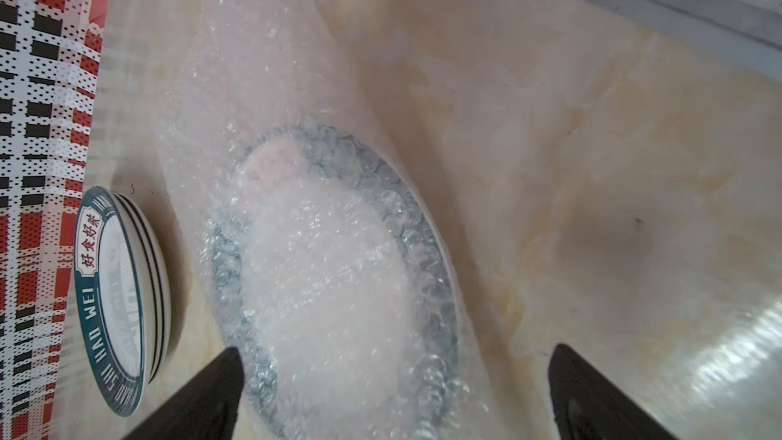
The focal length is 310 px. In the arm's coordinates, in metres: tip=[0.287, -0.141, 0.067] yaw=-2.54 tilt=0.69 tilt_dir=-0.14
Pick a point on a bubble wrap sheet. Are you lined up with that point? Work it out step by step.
Bubble wrap sheet: pixel (326, 273)
Where the gripper would land if it went straight down: (447, 315)
Gap right in the image ≈ -0.064 m
Gap up in the image ≈ 0.009 m
Image right, in the arm's axes = (cos(yaw), sin(yaw)) = (cos(-2.54), sin(-2.54)) = (-0.824, -0.566)
Image up, in the arm's axes = (-sin(yaw), cos(yaw)) = (0.566, -0.824)
Move = gap right × image right + gap up × image up = -0.064 × (-0.824, -0.566) + 0.009 × (0.566, -0.824) = (0.058, 0.029) m
Goal = tip + move = (0.287, -0.141) + (0.058, 0.029) = (0.345, -0.112) m
Distance to move = √(0.058² + 0.029²) = 0.065 m
Lined up (within 0.02 m)? 0.065 ≥ 0.02, so no
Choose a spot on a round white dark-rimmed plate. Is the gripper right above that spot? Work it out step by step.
Round white dark-rimmed plate: pixel (123, 296)
Where the gripper would land if it went straight down: (447, 315)
Gap right in the image ≈ -0.361 m
Gap up in the image ≈ -0.060 m (measured parallel to the ground, though from here the point appears above the landing spot)
Image right, in the arm's axes = (cos(yaw), sin(yaw)) = (cos(-2.54), sin(-2.54)) = (-0.824, -0.566)
Image up, in the arm's axes = (-sin(yaw), cos(yaw)) = (0.566, -0.824)
Move = gap right × image right + gap up × image up = -0.361 × (-0.824, -0.566) + (-0.060) × (0.566, -0.824) = (0.264, 0.254) m
Goal = tip + move = (0.287, -0.141) + (0.264, 0.254) = (0.551, 0.113) m
Distance to move = √(0.264² + 0.254²) = 0.366 m
Lined up (within 0.02 m)? 0.366 ≥ 0.02, so no
